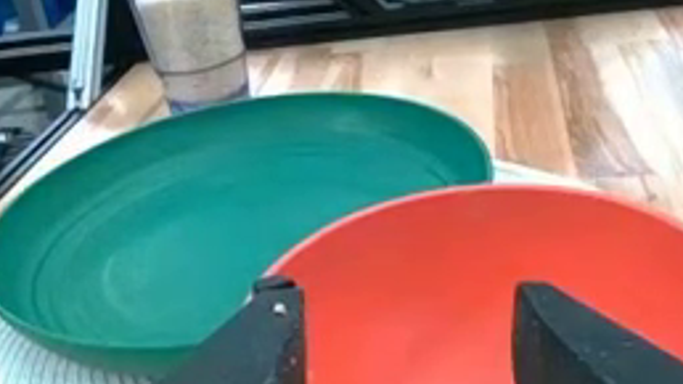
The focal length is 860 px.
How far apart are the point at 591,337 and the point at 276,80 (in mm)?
628

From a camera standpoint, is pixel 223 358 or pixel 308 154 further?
pixel 308 154

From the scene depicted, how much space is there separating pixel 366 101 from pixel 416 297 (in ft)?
0.707

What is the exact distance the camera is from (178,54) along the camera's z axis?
1.988ft

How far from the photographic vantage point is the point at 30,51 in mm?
839

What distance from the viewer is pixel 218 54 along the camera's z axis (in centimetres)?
61.3

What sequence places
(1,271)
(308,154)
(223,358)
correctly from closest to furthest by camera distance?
(223,358) → (1,271) → (308,154)

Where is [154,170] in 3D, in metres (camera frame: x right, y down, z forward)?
(-0.114, -0.013, 0.517)

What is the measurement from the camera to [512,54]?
0.676 meters

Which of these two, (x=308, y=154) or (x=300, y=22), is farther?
(x=300, y=22)

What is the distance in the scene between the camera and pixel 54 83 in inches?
33.46

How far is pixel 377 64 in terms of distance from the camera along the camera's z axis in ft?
2.314

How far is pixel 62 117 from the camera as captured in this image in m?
0.682

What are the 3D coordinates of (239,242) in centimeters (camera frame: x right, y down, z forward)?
(-5.5, 2.7, 46.1)

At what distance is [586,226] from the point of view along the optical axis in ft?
1.014

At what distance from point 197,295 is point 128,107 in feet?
1.062

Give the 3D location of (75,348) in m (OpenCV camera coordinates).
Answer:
(-0.106, 0.062, 0.338)

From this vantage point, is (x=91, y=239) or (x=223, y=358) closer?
(x=223, y=358)

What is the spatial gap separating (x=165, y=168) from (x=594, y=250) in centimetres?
29.1

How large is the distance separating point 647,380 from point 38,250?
41.8 cm

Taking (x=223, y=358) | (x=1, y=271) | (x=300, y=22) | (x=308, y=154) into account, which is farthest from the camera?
(x=300, y=22)

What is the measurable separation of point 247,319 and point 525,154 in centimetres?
43.8

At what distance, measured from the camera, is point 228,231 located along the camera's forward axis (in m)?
0.472
